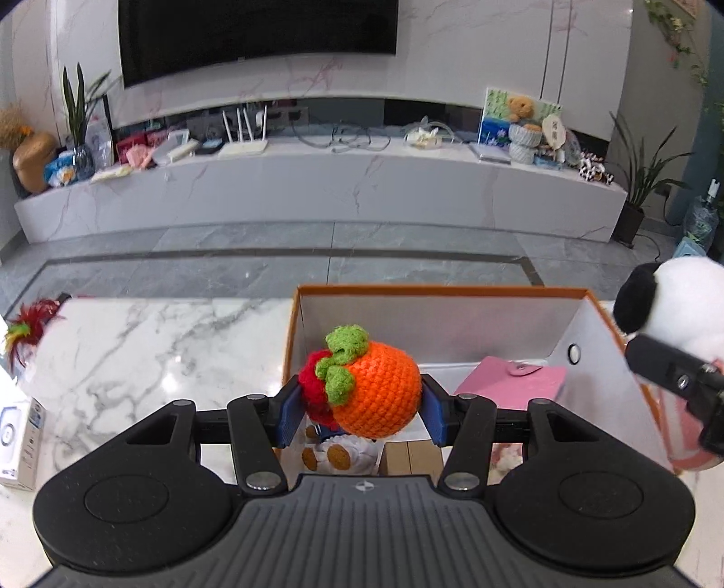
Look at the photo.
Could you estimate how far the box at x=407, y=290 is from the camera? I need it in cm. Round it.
29

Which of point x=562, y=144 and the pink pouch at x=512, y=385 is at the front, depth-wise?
pink pouch at x=512, y=385

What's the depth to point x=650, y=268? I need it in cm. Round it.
11

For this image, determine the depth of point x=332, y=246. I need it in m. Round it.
1.25

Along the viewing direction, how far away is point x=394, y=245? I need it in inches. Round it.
50

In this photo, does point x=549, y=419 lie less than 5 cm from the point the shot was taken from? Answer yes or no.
No.

